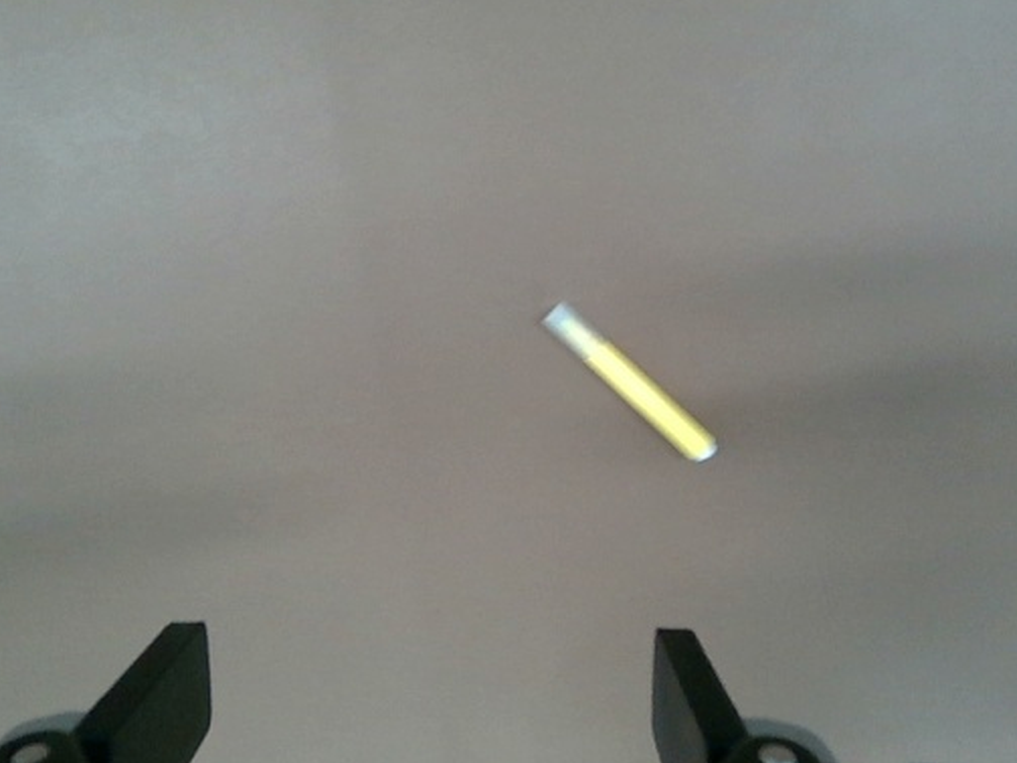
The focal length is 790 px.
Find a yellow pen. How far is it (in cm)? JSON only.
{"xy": [621, 375], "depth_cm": 47.1}
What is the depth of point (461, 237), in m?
0.463
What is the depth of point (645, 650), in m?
0.527
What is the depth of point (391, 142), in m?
0.450
